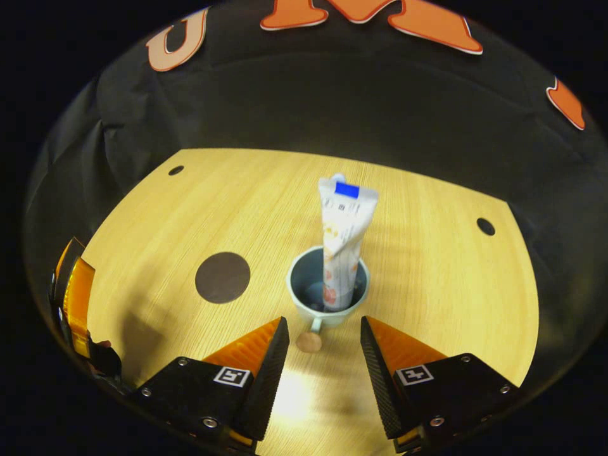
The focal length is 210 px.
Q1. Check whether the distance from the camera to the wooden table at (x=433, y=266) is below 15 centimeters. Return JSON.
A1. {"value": false}

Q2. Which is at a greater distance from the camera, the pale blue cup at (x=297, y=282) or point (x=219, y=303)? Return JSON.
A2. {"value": "point (x=219, y=303)"}

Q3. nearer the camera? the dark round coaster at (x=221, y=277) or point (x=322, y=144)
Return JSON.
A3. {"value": "dark round coaster at (x=221, y=277)"}

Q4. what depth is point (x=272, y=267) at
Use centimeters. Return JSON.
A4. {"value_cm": 28.3}

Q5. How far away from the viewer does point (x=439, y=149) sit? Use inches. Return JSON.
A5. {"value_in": 13.1}

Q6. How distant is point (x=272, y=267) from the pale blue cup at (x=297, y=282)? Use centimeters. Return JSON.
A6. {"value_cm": 9.0}

